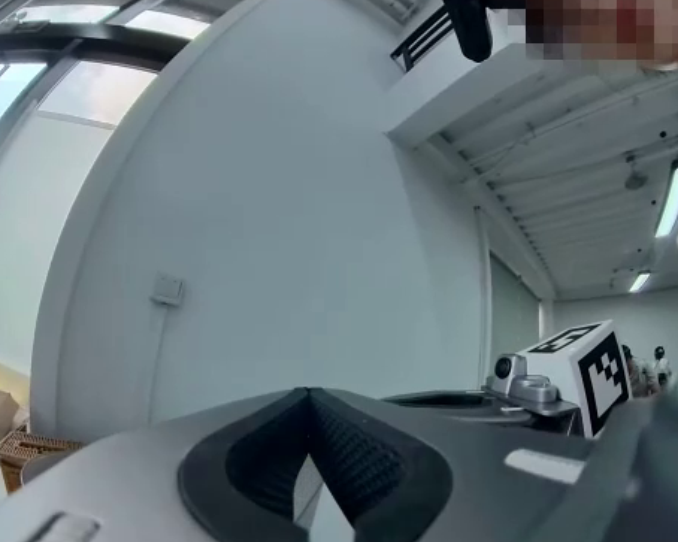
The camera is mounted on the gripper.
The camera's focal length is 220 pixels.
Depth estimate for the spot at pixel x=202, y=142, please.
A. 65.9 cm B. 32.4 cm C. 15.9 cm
A
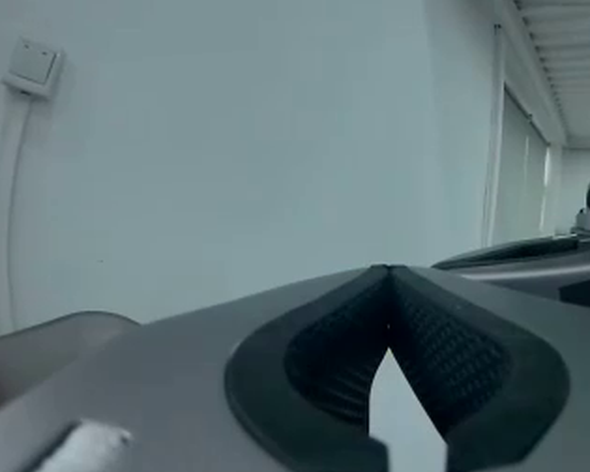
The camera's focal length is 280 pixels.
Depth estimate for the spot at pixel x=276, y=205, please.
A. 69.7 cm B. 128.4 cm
A
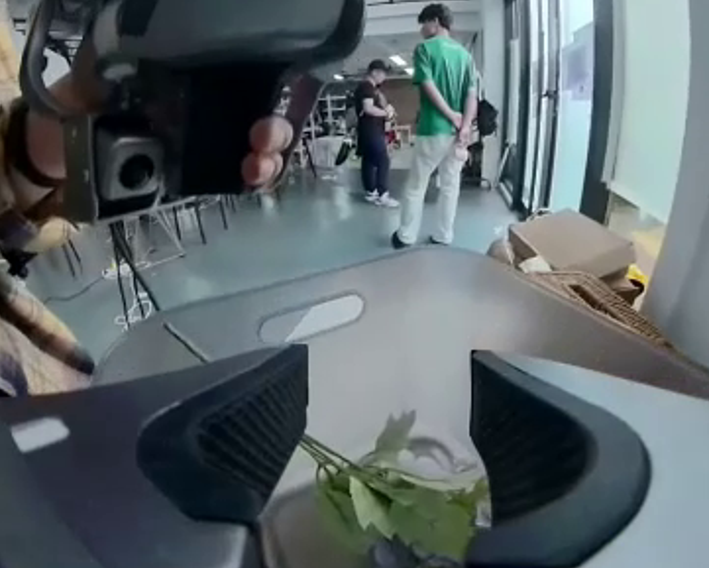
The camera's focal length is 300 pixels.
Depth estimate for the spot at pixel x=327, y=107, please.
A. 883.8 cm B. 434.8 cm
B
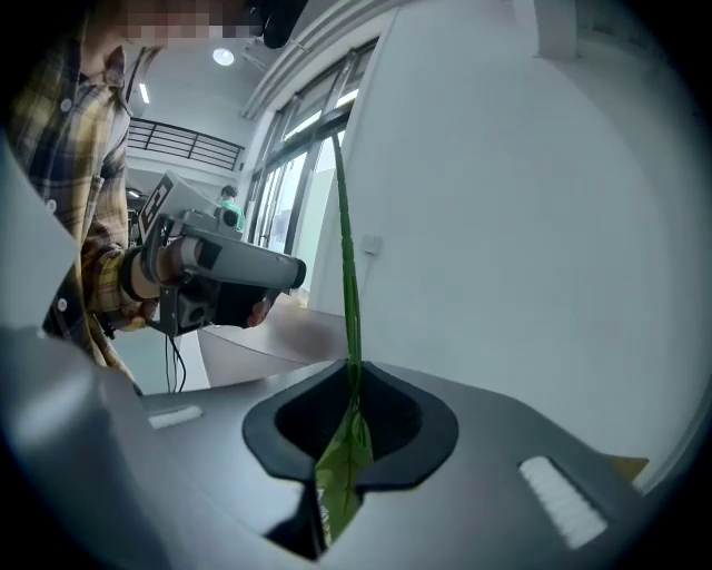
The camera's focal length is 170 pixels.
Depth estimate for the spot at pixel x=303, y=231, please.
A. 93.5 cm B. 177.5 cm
B
